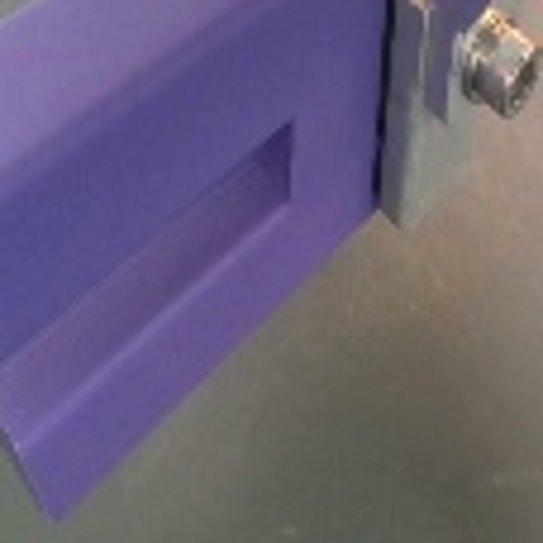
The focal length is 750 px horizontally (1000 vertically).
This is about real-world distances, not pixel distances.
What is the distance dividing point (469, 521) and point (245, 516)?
56 millimetres

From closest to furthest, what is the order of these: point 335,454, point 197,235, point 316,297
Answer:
point 197,235 < point 335,454 < point 316,297

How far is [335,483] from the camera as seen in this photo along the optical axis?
0.189 metres

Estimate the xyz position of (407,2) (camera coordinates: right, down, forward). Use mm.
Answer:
(22, -33, 120)

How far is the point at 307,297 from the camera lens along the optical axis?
21.6cm

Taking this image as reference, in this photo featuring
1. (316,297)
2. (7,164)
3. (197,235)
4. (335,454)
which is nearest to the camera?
(7,164)

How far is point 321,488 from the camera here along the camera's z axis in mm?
189

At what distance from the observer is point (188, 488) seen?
194 millimetres

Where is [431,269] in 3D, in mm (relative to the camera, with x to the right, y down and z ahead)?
(46, 0, 214)

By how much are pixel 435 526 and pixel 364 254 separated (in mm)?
66

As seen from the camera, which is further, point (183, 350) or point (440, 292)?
point (440, 292)

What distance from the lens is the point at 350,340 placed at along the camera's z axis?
208 millimetres

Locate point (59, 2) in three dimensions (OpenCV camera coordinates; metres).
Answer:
(-0.028, -0.027, 0.101)

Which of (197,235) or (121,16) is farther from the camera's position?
(197,235)

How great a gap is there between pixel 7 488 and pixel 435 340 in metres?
0.119

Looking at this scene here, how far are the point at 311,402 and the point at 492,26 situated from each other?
0.100 m

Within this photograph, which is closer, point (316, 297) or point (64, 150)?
point (64, 150)

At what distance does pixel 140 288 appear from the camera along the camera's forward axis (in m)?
0.122

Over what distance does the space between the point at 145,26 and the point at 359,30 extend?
0.038m

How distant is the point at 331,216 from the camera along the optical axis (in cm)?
14.0

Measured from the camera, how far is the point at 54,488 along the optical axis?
11.9 centimetres

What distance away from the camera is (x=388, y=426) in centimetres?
19.4

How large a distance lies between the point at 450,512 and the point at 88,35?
127 millimetres
